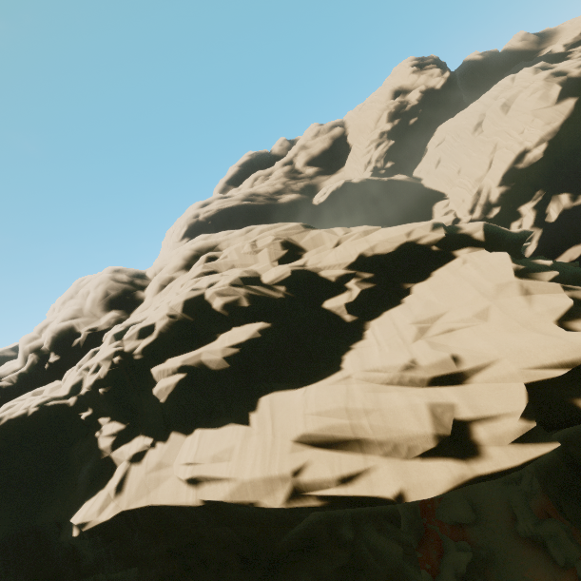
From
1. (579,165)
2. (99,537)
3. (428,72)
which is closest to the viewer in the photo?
(99,537)

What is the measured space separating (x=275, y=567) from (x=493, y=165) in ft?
186

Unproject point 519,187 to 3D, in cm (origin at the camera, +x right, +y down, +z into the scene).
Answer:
(3447, -1543, 4609)

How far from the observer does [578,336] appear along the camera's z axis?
7.49 meters

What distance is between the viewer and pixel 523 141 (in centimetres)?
4500

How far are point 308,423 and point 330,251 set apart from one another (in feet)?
31.0

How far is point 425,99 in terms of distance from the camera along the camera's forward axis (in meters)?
66.6

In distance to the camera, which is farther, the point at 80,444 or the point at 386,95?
the point at 386,95

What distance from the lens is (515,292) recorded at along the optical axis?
32.3ft

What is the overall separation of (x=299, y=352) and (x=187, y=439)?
533 cm

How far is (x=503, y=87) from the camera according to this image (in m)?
51.7

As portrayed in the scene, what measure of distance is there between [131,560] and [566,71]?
7281 centimetres

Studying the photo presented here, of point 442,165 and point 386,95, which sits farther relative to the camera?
point 386,95

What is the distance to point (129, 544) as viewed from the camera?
36.8ft

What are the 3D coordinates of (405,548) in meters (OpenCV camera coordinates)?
(4.30, 9.64, 11.40)

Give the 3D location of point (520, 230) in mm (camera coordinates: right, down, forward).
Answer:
(10338, -2686, 13759)

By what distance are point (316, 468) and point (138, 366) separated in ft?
32.6

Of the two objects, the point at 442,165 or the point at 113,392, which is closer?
the point at 113,392

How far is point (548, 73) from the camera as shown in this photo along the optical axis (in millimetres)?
46942

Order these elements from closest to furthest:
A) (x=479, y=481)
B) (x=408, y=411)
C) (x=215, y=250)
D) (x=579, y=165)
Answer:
(x=479, y=481), (x=408, y=411), (x=215, y=250), (x=579, y=165)

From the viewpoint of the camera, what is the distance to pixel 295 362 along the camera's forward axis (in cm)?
1174

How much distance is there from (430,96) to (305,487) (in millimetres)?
81171

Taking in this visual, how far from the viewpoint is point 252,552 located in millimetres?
10503
